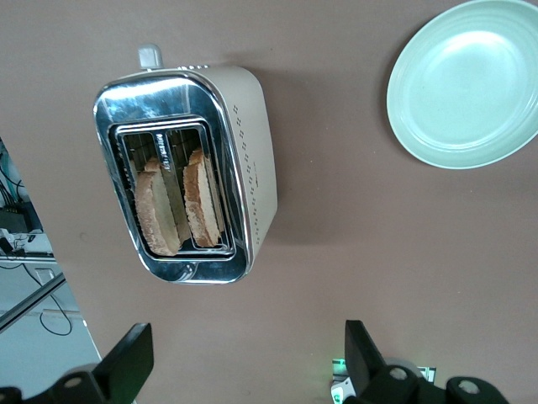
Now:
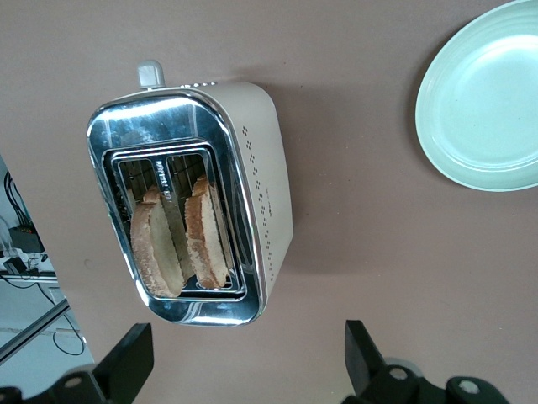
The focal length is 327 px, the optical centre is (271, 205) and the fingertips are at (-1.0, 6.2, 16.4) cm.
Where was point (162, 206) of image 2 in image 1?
[162, 175]
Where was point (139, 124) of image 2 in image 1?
[142, 101]
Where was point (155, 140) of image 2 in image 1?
[157, 116]
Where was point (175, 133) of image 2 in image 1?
[174, 109]
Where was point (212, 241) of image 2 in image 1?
[206, 205]
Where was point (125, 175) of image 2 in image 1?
[128, 147]
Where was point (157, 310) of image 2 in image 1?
[155, 270]
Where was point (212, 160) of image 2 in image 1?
[207, 134]
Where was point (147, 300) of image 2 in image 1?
[146, 262]
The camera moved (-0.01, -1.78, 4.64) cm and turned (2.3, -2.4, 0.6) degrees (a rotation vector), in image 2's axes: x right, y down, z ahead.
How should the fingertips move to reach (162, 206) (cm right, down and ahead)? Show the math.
In image 1: (162, 175)
Lens distortion: small
With the camera's turn undone = (162, 175) rotated by (-2.3, 2.4, -0.6) degrees = (177, 190)
Parallax in y = 190 - 206 = -16 px
Pixels from centre = 190 - 205 = -15 px
Depth = (focal length · move down - pixels from centre · move ahead) / parallax = (327 · (-1.78) - (-15) · 4.64) / (-16) = (-582.06 - (-69.6)) / (-16) = -512.46 / (-16) = 32.0 cm
Right of the camera = (x - centre x) · depth / focal length = (162 - 271) · 32.0 / 327 = -10.7 cm
Down from the camera = (y - centre y) · depth / focal length = (206 - 205) · 32.0 / 327 = 0.1 cm
From the fingertips = (right, down, depth) - fingertips = (-10.7, 0.1, 32.0) - (-1.0, 6.2, 16.4) = (-9.7, -6.1, 15.6) cm
Would closing now pinch that exact spot? no
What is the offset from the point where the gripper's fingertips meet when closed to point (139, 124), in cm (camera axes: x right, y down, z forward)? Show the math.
In image 1: (142, 101)
Lens distortion: small
With the camera's turn undone = (142, 101) rotated by (-2.3, 2.4, -0.6) degrees = (158, 118)
Parallax in x = 158 - 139 = 19 px
Pixels from centre = 158 - 271 = -113 px
Depth = (focal length · move right - pixels from centre · move ahead) / parallax = (327 · (-0.01) - (-113) · 4.64) / 19 = (-3.27 - (-524.32)) / 19 = 521.05 / 19 = 27.4 cm
Right of the camera = (x - centre x) · depth / focal length = (139 - 271) · 27.4 / 327 = -11.1 cm
Down from the camera = (y - centre y) · depth / focal length = (124 - 205) · 27.4 / 327 = -6.8 cm
From the fingertips = (right, down, depth) - fingertips = (-11.1, -6.8, 27.4) - (-1.0, 6.2, 16.4) = (-10.1, -13.0, 11.0) cm
Would closing now pinch that exact spot? no
